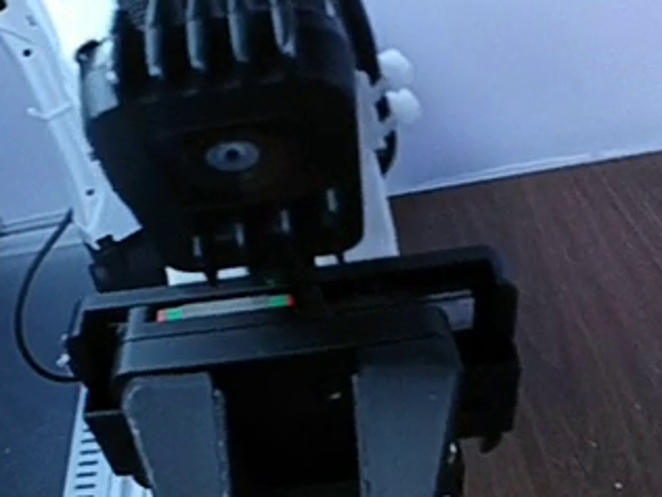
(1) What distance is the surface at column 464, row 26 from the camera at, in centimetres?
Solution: The camera is 67.4 centimetres from the surface at column 464, row 26.
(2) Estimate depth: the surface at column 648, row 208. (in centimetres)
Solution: That's 66.2 centimetres.
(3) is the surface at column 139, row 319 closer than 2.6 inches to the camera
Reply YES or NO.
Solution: NO
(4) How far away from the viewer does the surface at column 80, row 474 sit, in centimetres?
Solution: I'd say 52.7 centimetres.
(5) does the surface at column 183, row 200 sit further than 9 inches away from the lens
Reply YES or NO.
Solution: NO
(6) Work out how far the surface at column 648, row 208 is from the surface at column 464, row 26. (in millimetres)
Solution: I get 258 millimetres.
